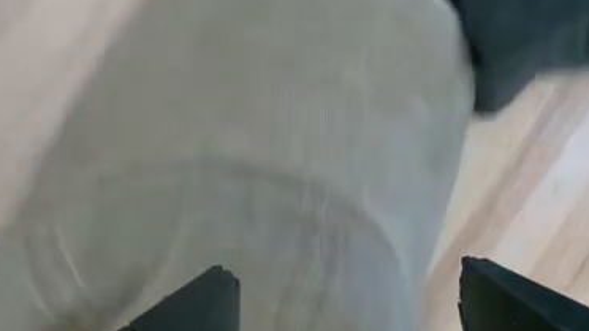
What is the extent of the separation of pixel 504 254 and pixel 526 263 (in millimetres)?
14

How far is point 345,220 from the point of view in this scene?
0.502ft

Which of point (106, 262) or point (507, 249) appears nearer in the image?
point (106, 262)

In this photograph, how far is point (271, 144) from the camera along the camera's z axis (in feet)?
0.495

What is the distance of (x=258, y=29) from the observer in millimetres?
156

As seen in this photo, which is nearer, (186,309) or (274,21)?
(186,309)

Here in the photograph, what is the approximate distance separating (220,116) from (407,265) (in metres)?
0.077

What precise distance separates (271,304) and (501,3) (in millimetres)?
128

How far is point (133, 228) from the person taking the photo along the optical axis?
0.148 metres

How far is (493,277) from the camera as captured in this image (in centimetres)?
9.1

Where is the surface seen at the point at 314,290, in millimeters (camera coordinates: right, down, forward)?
(6, 35, 143)

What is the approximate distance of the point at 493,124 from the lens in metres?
0.225

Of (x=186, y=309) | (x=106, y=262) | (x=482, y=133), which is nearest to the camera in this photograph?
(x=186, y=309)

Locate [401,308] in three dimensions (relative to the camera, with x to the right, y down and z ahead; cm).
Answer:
(3.2, 4.3, 15.2)

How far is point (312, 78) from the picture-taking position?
15.5 cm

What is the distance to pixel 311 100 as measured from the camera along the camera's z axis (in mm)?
154

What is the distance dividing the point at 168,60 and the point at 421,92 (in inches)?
3.20

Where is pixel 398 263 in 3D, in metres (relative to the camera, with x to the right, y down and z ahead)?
(0.033, 0.031, 0.162)

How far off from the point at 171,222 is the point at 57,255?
0.119 feet

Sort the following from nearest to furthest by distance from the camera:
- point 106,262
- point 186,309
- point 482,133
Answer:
point 186,309, point 106,262, point 482,133

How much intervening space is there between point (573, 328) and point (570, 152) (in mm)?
194

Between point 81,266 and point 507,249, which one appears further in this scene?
point 507,249

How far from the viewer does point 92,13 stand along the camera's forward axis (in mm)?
173
